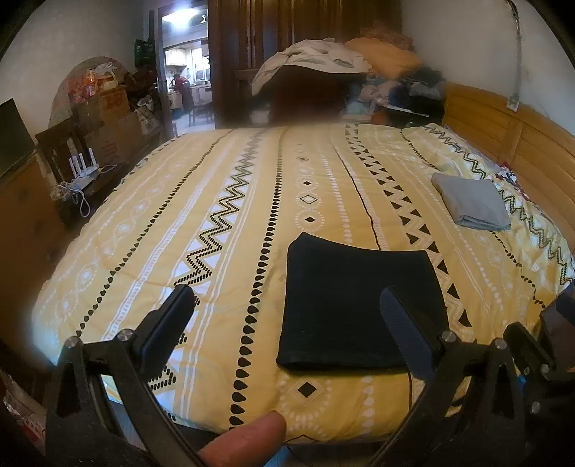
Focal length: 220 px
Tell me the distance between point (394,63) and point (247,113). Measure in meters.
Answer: 1.27 metres.
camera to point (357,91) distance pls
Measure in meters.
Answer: 1.39 metres.
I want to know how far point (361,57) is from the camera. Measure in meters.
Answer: 1.27 metres.
